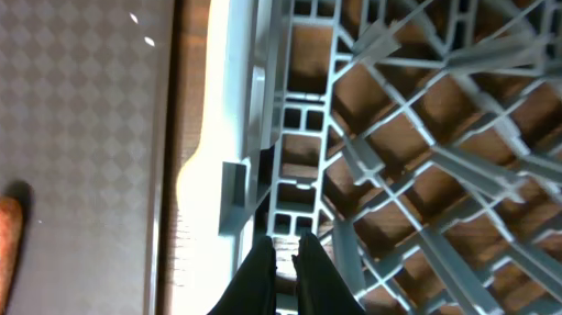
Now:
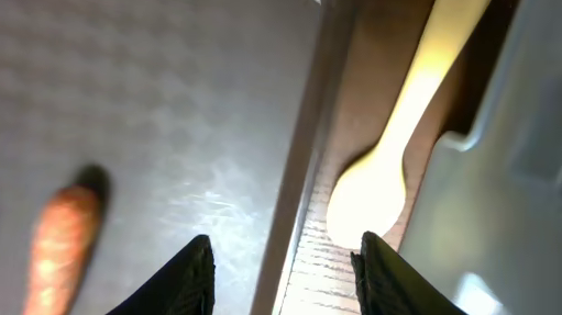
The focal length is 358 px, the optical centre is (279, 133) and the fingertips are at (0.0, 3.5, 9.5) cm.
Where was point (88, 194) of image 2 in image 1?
[12, 202]
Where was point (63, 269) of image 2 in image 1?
out of view
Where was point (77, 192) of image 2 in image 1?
[3, 200]
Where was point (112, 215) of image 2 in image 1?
[34, 216]
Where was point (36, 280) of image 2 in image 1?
out of view
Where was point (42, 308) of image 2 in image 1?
out of view
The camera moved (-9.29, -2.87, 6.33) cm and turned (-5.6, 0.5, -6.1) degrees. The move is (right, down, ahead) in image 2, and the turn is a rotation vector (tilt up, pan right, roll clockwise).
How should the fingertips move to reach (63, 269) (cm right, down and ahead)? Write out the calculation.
In image 1: out of view, so can't triangulate
Estimated depth ≈ 18.2 cm
Right of the camera = (x − centre x) × depth ÷ focal length = (63 − 279) × 18.2 ÷ 358 = -11.0 cm
Down from the camera = (y − centre y) × depth ÷ focal length = (269 − 133) × 18.2 ÷ 358 = 6.9 cm
Offset = (right, down, depth) − fingertips = (-11.0, 6.9, 18.2) − (0.0, 3.5, 9.5) = (-11.0, 3.4, 8.7) cm
Would the fingertips close on that exact spot? no
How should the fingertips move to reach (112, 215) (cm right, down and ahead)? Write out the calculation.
In image 1: (34, 216)
Lens distortion: small
Corrected for the turn = (34, 216) rotated by (5.6, -0.5, 6.1) degrees = (27, 154)
Shift in x = 27 − 112 = -85 px
Pixels from centre = 27 − 279 = -252 px
Depth = (focal length × move right − pixels from centre × move ahead) ÷ shift = (358 × (-9.29) − (-252) × 6.33) ÷ (-85) = (-3325.82 − (-1595.16)) ÷ (-85) = -1730.66 ÷ (-85) = 20.4 cm
Right of the camera = (x − centre x) × depth ÷ focal length = (112 − 279) × 20.4 ÷ 358 = -9.5 cm
Down from the camera = (y − centre y) × depth ÷ focal length = (215 − 133) × 20.4 ÷ 358 = 4.7 cm
Offset = (right, down, depth) − fingertips = (-9.5, 4.7, 20.4) − (0.0, 3.5, 9.5) = (-9.5, 1.2, 10.9) cm
Would the fingertips close on that exact spot? no
